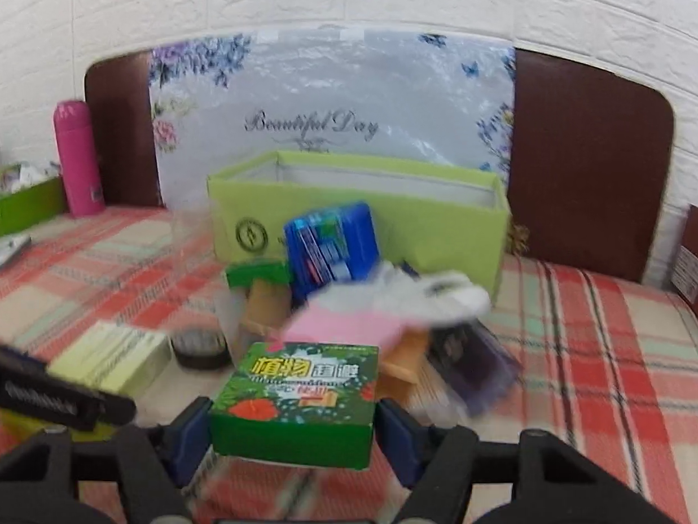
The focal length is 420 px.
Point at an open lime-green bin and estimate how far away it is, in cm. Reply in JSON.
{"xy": [438, 226], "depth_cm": 31.9}
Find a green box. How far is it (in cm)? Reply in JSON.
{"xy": [300, 405], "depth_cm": 12.7}
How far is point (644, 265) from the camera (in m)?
0.38
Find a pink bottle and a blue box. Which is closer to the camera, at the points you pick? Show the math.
Pink bottle: pixel (77, 159), depth ≈ 57.4 cm
Blue box: pixel (330, 254), depth ≈ 30.9 cm
Compare the depths: 30.9 < 57.4
Closer: blue box
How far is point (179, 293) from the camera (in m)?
0.38
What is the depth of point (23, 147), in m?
0.73
